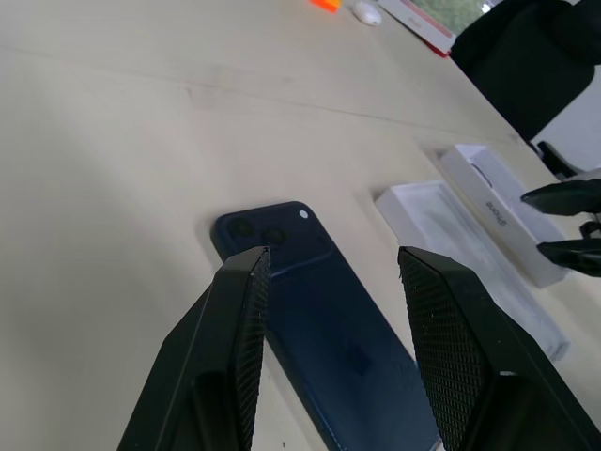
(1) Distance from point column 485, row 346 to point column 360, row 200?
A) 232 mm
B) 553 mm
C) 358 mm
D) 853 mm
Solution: A
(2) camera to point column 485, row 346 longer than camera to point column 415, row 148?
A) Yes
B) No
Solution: B
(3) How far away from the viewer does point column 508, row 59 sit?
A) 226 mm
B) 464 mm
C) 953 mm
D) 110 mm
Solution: C
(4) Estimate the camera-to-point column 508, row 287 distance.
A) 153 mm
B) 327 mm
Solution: B
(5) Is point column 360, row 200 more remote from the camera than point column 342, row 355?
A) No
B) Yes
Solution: B
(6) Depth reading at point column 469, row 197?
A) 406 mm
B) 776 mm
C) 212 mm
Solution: A
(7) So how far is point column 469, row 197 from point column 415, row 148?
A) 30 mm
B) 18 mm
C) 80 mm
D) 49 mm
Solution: C
